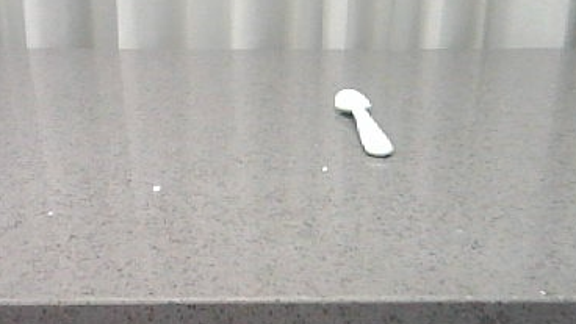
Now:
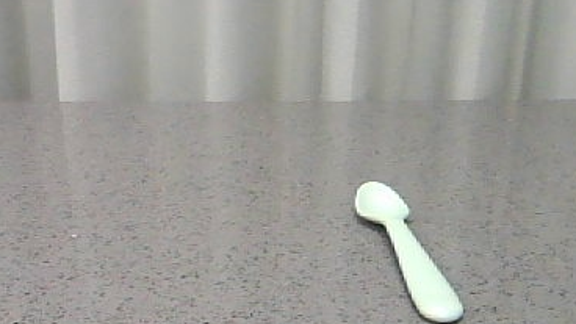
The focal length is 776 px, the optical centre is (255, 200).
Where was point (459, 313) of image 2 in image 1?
[390, 151]
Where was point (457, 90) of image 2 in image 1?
[426, 41]
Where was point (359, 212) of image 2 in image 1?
[336, 106]
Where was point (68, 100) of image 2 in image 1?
[125, 48]
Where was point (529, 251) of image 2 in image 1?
[448, 127]
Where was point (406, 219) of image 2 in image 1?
[367, 109]
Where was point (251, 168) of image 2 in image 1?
[264, 86]
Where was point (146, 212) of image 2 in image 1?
[190, 108]
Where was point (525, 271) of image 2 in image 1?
[441, 136]
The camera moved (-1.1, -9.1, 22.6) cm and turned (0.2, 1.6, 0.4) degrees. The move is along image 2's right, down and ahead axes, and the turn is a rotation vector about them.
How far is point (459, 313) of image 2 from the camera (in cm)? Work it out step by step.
Same point in image 1: (390, 151)
Lens distortion: small
With the camera's turn undone = (390, 151) rotated by (-0.2, -1.6, -0.4) degrees = (367, 153)
Disparity in y = 153 - 313 = -160 px
Pixels from centre = 153 - 200 = -47 px
Depth = (focal length * move down - pixels from centre * move ahead) / disparity = (776 * (-9.1) - (-47) * 22.6) / (-160) = (-7061.6 - (-1062.2)) / (-160) = -5999.4 / (-160) = 37.5 cm
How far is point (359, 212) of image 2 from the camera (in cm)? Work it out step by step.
Same point in image 1: (336, 106)
Lens distortion: small
With the camera's turn undone = (336, 106) rotated by (-0.2, -1.6, -0.4) degrees = (313, 108)
Disparity in y = 108 - 212 = -104 px
Pixels from centre = 108 - 200 = -92 px
Depth = (focal length * move down - pixels from centre * move ahead) / disparity = (776 * (-9.1) - (-92) * 22.6) / (-104) = (-7061.6 - (-2079.2)) / (-104) = -4982.4 / (-104) = 47.9 cm
